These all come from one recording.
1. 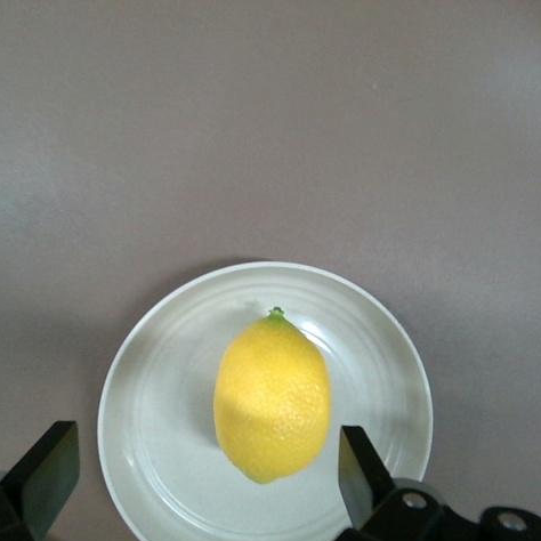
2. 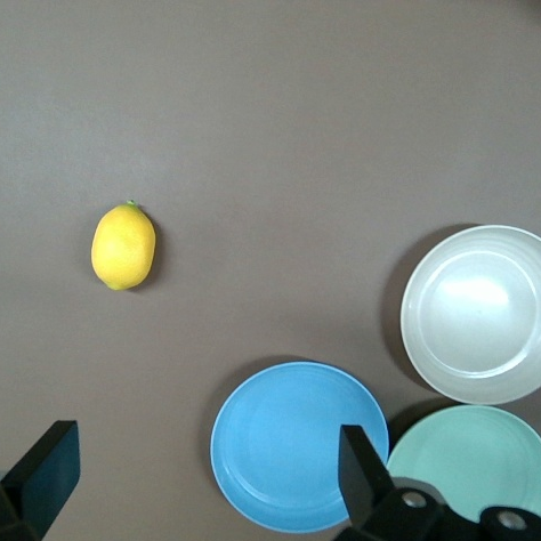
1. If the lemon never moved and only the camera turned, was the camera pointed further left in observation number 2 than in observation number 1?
no
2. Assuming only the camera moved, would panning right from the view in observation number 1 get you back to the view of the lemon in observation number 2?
yes
